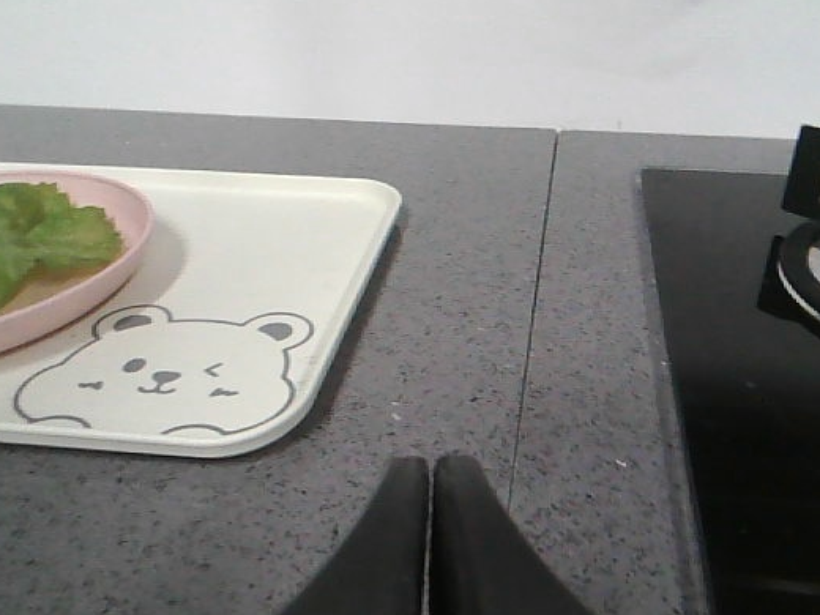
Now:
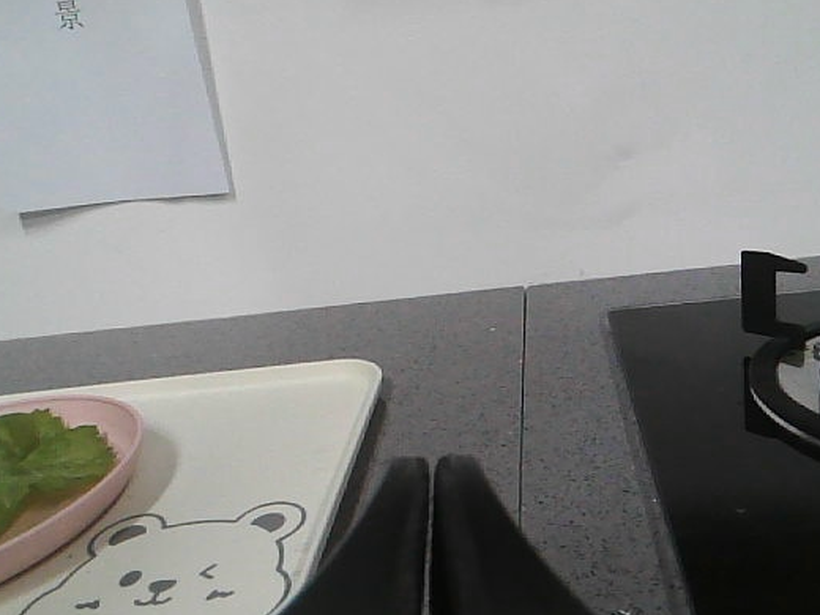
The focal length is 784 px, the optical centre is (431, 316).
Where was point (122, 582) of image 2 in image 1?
[125, 368]
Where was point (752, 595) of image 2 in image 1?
[749, 467]
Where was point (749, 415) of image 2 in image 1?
[767, 293]
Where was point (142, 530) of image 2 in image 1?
[148, 320]
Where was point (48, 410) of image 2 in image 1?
[54, 185]
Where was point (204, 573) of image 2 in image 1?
[209, 370]
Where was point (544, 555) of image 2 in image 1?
[547, 402]
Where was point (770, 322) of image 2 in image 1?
[812, 203]
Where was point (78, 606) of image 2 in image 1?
[80, 385]
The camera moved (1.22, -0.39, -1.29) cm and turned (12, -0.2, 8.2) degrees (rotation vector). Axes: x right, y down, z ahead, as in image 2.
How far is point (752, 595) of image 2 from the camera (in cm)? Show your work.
Same point in image 1: (749, 467)
Lens distortion: small
Without the rotation = (749, 467) rotated by (-12, 0.2, -8.2) degrees = (803, 595)
Parallax in x = 803 − 752 = 51 px
Pixels from centre = 803 − 431 = 372 px
Depth = (focal length × move right − pixels from centre × move ahead) ÷ parallax = (784 × 1.22 − 372 × (-1.29)) ÷ 51 = (956.48 − (-479.88)) ÷ 51 = 1436.36 ÷ 51 = 28.2 cm
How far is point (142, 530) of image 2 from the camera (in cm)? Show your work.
Same point in image 1: (148, 320)
Lens distortion: small
Without the rotation = (148, 320) rotated by (-12, 0.2, -8.2) degrees = (158, 528)
Parallax in x = 158 − 142 = 16 px
Pixels from centre = 158 − 431 = -273 px
Depth = (focal length × move right − pixels from centre × move ahead) ÷ parallax = (784 × 1.22 − (-273) × (-1.29)) ÷ 16 = (956.48 − 352.17) ÷ 16 = 604.31 ÷ 16 = 37.8 cm
